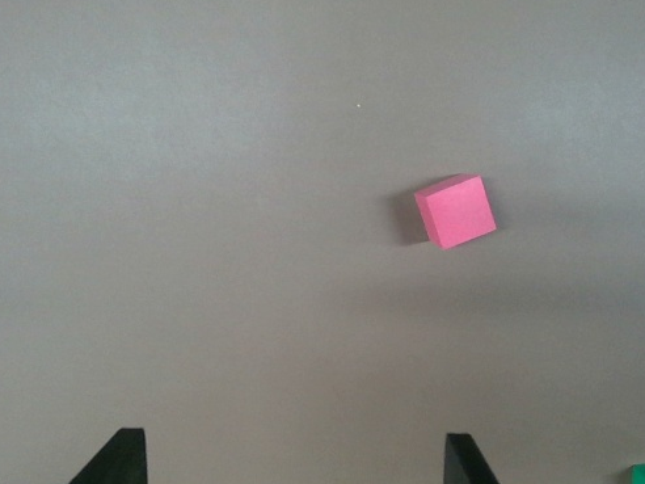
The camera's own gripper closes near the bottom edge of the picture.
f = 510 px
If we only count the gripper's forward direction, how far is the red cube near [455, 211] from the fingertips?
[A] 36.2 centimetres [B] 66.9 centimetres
A
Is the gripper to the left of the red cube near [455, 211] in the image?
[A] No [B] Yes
B
